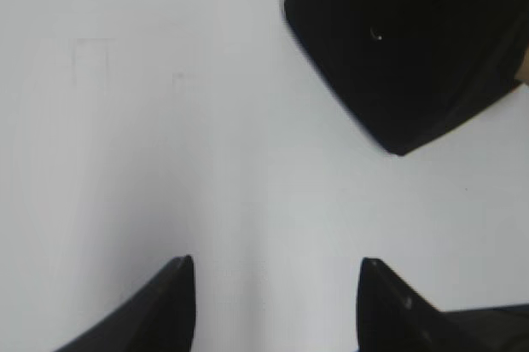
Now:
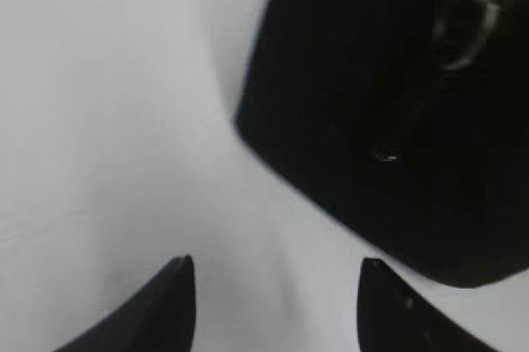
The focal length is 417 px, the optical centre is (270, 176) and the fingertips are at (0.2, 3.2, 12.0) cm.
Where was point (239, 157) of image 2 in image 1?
[281, 40]
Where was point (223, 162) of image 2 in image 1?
[267, 41]
